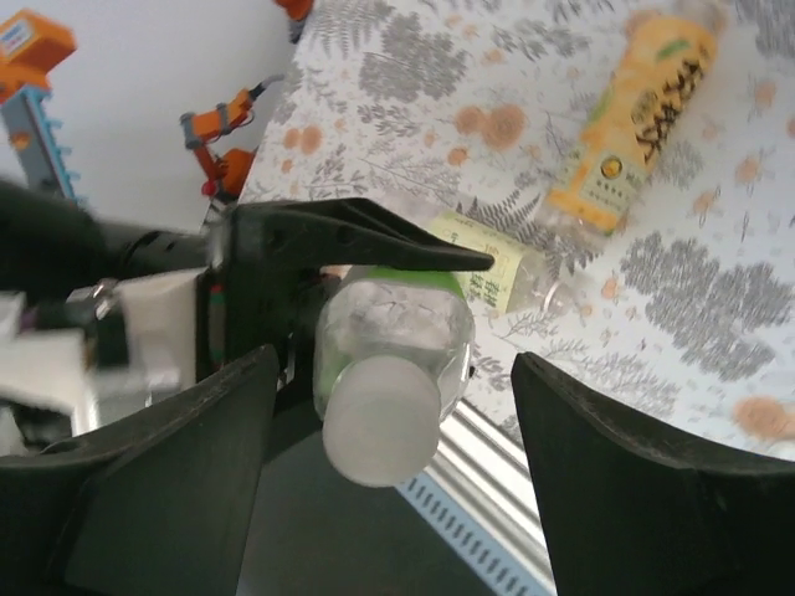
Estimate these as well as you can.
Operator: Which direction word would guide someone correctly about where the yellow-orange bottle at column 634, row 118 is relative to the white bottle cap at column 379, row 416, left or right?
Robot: right
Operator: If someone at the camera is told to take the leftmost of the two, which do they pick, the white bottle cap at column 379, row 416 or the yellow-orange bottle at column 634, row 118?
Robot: the white bottle cap
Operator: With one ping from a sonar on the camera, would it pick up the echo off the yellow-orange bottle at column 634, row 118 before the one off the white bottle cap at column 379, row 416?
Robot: no
